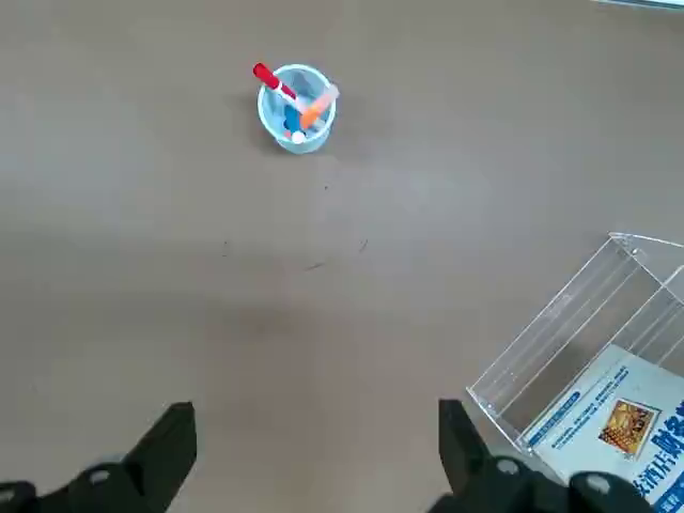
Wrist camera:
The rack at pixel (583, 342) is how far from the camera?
Roughly 61.3 cm
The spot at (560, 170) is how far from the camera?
Roughly 59.3 cm
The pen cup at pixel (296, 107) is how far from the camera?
Roughly 50.3 cm
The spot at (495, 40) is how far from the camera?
Roughly 57.4 cm
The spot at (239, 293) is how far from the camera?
Roughly 59.7 cm
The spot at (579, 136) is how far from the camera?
Roughly 58.9 cm
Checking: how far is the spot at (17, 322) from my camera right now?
Roughly 59.2 cm
